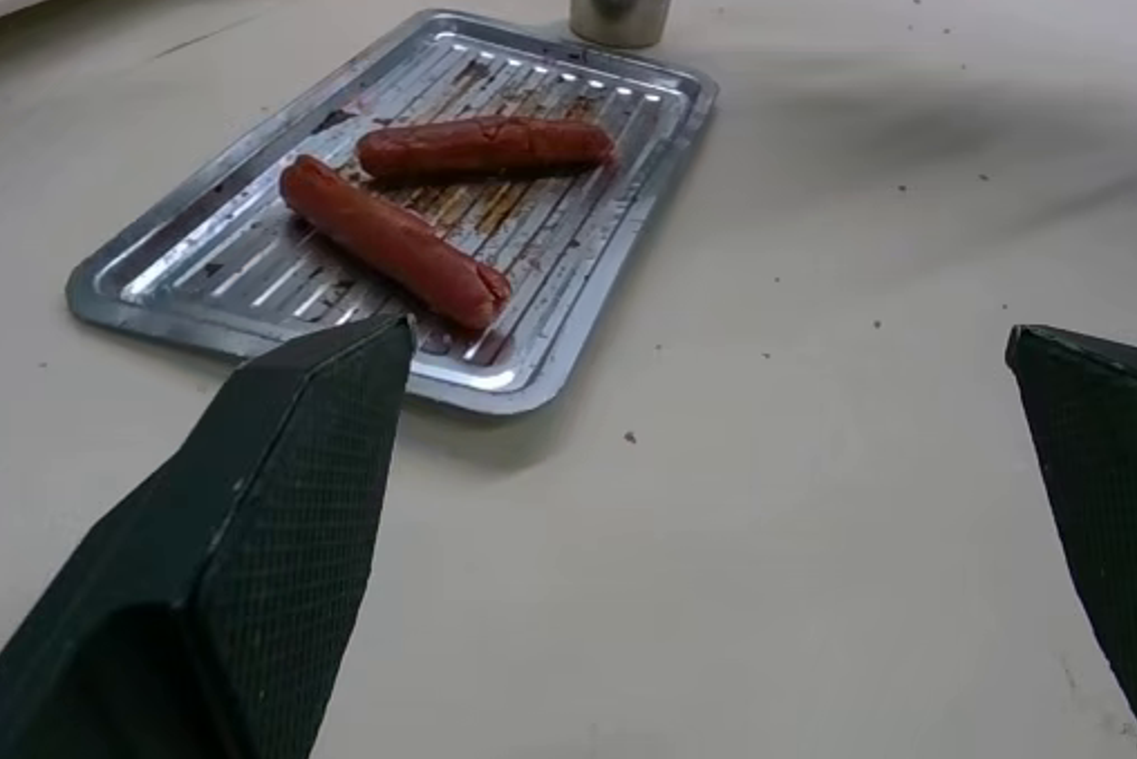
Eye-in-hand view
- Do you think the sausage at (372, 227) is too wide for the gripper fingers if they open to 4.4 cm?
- No
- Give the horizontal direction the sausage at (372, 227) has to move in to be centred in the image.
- Right
